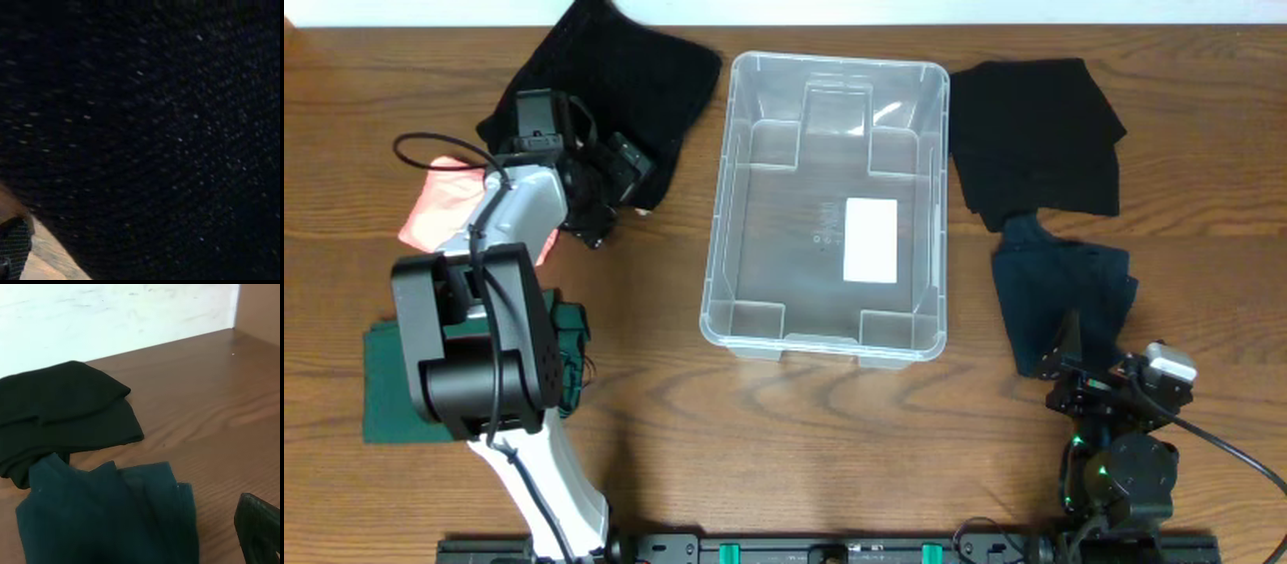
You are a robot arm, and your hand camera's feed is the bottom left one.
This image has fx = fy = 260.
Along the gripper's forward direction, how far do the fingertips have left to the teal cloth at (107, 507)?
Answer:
~11.4 centimetres.
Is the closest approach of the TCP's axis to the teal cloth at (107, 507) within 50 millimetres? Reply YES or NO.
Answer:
NO.
